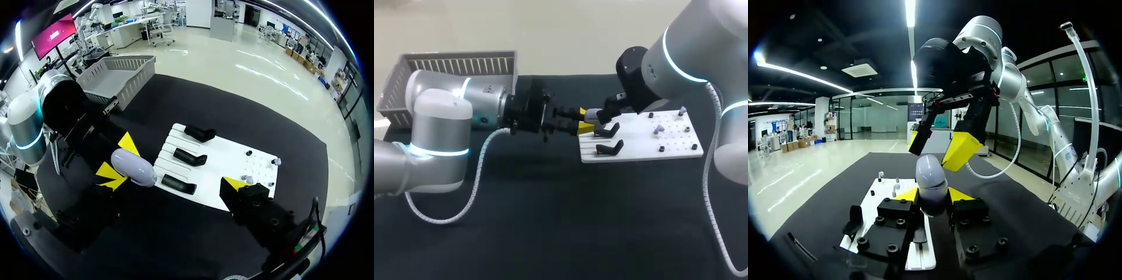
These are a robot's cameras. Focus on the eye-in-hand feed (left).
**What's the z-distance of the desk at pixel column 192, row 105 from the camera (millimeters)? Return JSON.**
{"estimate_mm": 348}

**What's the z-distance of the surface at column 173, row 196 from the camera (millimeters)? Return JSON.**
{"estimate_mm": 233}

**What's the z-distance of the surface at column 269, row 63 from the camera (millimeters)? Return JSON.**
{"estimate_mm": 2023}

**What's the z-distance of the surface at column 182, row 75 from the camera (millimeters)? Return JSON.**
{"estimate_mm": 1691}

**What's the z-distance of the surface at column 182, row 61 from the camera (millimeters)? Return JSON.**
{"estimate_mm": 1904}

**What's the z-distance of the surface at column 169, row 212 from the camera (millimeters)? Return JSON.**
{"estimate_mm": 217}

